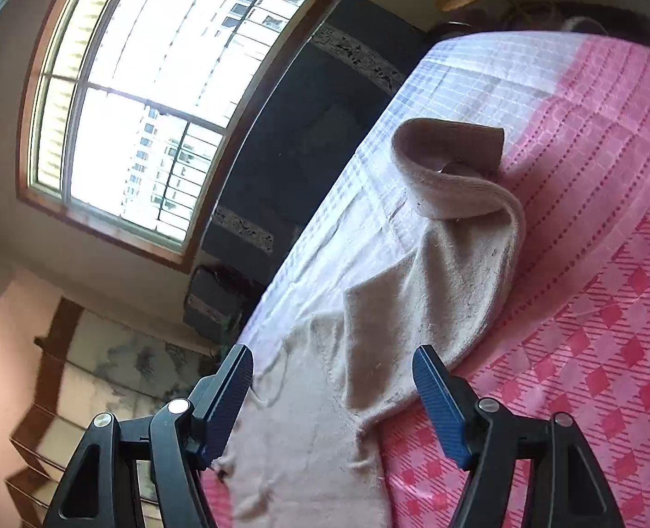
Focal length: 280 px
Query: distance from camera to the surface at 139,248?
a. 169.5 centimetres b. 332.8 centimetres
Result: a. 169.5 centimetres
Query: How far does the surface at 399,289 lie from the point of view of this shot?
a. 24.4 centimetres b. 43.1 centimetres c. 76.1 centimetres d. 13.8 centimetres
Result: a. 24.4 centimetres
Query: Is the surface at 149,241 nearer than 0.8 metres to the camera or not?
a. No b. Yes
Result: a. No
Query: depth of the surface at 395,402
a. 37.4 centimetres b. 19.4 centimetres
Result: b. 19.4 centimetres
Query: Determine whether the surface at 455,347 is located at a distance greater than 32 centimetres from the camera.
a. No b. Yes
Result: a. No
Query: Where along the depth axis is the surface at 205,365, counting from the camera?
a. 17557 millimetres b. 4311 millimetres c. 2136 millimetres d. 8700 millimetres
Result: c. 2136 millimetres
